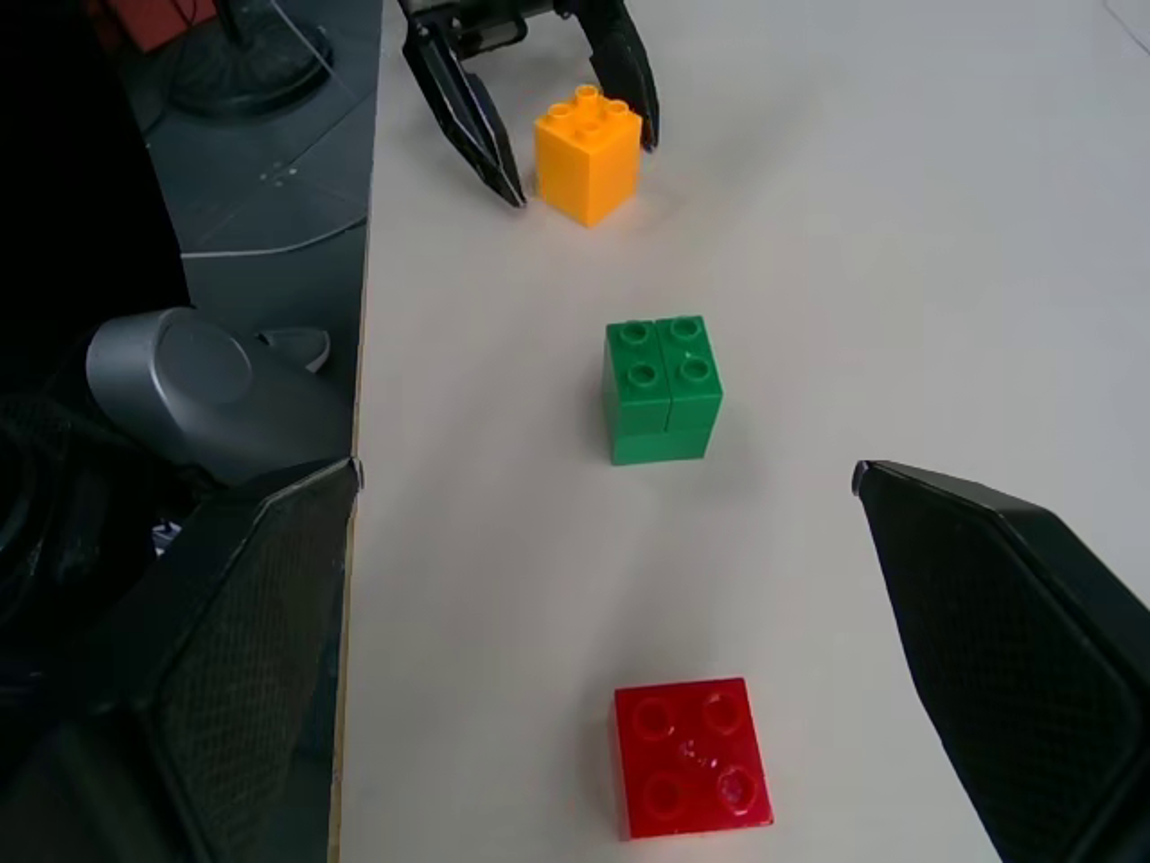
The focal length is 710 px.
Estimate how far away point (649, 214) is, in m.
0.299
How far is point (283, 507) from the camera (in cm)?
7.5
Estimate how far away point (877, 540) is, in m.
0.096
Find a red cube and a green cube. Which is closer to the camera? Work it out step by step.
Red cube: pixel (692, 754), depth: about 15.6 cm
Green cube: pixel (662, 387), depth: about 20.5 cm
Comparison: 15.6 < 20.5
Closer: red cube
